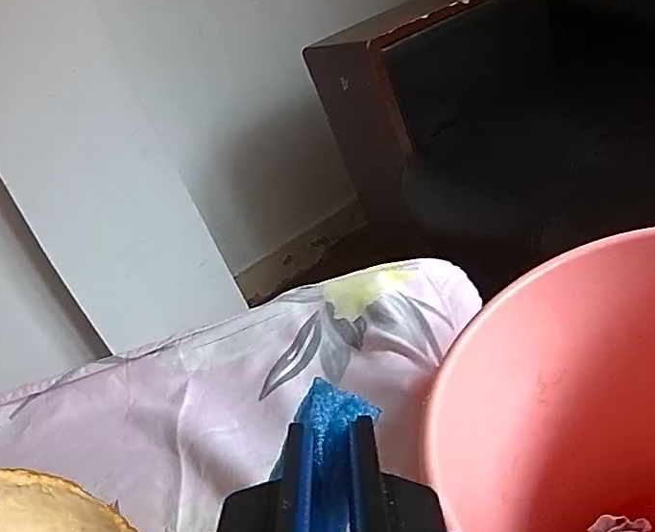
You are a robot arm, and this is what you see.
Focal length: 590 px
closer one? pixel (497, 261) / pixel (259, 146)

Pixel (497, 261).

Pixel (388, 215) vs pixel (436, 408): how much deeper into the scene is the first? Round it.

Roughly 79 centimetres.

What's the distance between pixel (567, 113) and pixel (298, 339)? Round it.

Roughly 67 centimetres.

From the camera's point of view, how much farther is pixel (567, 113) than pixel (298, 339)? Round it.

Roughly 47 centimetres.

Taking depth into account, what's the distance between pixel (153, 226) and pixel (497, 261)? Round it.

Roughly 60 centimetres.

